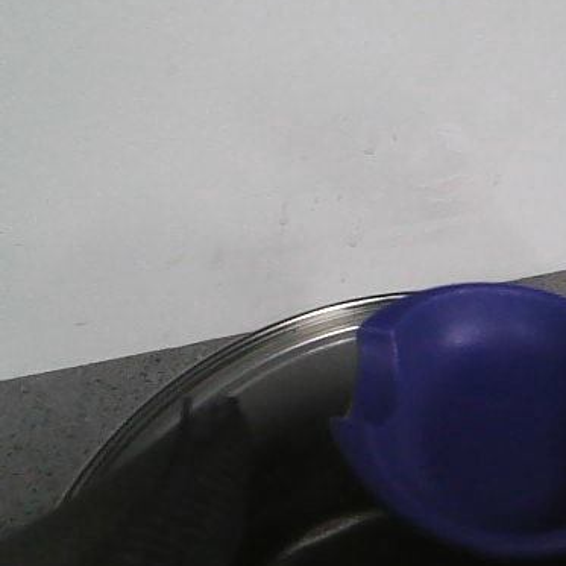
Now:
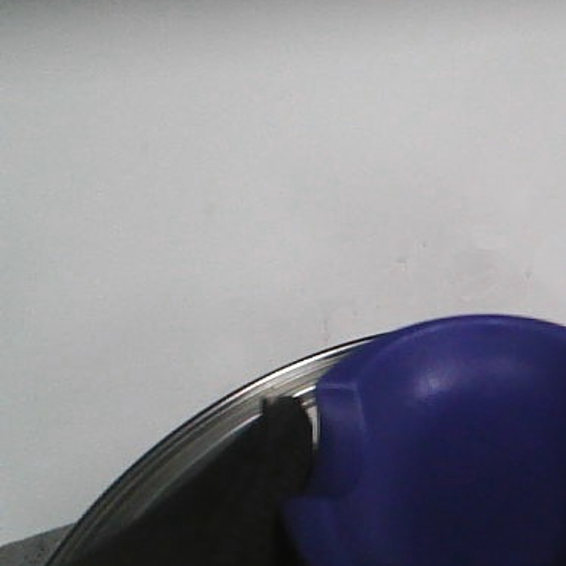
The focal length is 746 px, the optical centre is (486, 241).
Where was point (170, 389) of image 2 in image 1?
[116, 257]
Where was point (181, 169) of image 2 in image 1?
[142, 20]
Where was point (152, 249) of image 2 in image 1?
[105, 105]
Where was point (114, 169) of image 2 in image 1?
[69, 10]
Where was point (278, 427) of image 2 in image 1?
on the gripper
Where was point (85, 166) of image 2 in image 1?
[37, 3]
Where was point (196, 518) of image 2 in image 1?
on the gripper
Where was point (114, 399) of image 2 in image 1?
[55, 261]
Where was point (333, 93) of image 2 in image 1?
out of view
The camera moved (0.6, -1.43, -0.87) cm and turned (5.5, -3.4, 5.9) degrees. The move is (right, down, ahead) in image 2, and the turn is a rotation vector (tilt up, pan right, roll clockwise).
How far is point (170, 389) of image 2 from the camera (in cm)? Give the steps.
In image 1: (116, 257)
Lens distortion: small
Corrected for the turn = (116, 257) rotated by (-5.5, 3.4, -5.9) degrees = (174, 363)
Shift in y = 363 - 389 = -26 px
Pixels from centre = 363 - 241 = 122 px
Depth = (focal length * move down - pixels from centre * move ahead) / shift = (746 * (-1.43) - 122 * (-0.87)) / (-26) = (-1066.78 - (-106.14)) / (-26) = -960.64 / (-26) = 36.9 cm
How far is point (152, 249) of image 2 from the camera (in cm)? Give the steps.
In image 1: (105, 105)
Lens distortion: small
Corrected for the turn = (105, 105) rotated by (-5.5, 3.4, -5.9) degrees = (155, 217)
Shift in y = 217 - 249 = -32 px
Pixels from centre = 217 - 241 = -24 px
Depth = (focal length * move down - pixels from centre * move ahead) / shift = (746 * (-1.43) - (-24) * (-0.87)) / (-32) = (-1066.78 - 20.88) / (-32) = -1087.66 / (-32) = 34.0 cm
